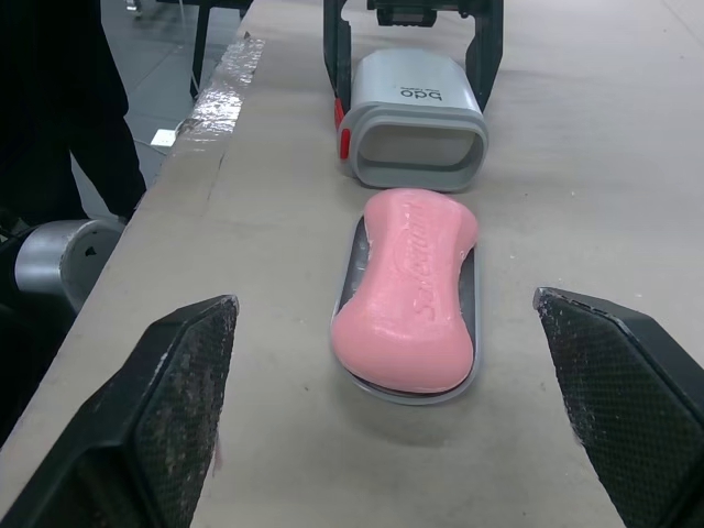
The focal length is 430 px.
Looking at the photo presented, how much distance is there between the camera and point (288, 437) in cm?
15.5

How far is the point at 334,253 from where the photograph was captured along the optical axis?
210 millimetres

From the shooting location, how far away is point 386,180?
23.4 cm

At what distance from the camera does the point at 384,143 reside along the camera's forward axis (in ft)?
0.733

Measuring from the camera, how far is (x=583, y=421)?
8.1 centimetres

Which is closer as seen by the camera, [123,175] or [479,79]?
[479,79]

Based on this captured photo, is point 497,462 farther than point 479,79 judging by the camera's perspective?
No

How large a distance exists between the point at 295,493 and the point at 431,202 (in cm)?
12.2

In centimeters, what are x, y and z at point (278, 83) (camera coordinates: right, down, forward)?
(-5.5, -13.0, 30.6)

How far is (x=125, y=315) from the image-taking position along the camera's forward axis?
18.5cm

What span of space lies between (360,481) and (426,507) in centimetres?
2.3

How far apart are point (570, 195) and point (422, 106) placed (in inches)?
4.24

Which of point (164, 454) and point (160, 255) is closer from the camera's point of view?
point (164, 454)

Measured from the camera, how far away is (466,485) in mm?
150

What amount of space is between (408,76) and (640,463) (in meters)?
0.209

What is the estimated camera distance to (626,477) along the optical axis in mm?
69

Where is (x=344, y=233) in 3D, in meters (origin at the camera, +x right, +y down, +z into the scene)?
(-0.006, -0.016, 0.219)

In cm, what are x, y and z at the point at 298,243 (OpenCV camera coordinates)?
(-2.9, -1.1, 21.3)

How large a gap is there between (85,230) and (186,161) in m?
0.140

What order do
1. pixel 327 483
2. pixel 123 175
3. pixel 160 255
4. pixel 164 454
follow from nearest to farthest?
pixel 164 454, pixel 327 483, pixel 160 255, pixel 123 175

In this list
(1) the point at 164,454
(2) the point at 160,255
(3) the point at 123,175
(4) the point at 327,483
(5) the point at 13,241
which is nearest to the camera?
(1) the point at 164,454

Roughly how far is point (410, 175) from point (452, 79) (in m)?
0.055

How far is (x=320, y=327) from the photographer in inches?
7.21
